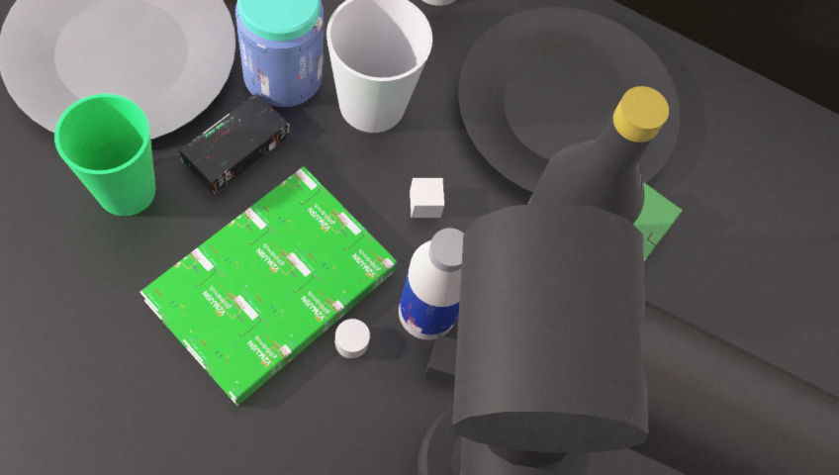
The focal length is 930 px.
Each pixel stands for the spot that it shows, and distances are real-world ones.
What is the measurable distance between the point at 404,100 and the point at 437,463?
0.321m

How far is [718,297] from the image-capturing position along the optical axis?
0.858 m

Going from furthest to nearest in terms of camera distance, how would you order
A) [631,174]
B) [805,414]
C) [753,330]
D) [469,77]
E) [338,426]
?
[469,77]
[753,330]
[338,426]
[631,174]
[805,414]

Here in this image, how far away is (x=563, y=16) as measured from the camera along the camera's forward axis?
3.100 feet

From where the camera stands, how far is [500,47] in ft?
3.036

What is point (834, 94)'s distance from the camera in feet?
4.157

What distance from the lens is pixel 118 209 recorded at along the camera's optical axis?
0.811 m

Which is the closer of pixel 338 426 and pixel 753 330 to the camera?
pixel 338 426

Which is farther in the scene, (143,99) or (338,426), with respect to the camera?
(143,99)

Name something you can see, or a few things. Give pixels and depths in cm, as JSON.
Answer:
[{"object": "cup", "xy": [379, 53], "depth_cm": 87.9}, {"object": "block", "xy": [443, 360], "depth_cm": 77.6}]

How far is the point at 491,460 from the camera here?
577 mm

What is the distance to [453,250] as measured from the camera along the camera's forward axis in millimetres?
683

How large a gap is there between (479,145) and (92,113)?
0.343 m

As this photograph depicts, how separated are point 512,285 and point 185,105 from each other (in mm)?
548

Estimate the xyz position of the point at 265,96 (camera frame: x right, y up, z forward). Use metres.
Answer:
(-0.144, 0.132, 0.869)

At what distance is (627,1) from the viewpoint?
1317mm

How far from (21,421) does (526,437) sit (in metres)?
0.498

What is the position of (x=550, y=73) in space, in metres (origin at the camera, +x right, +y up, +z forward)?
(0.131, 0.164, 0.930)
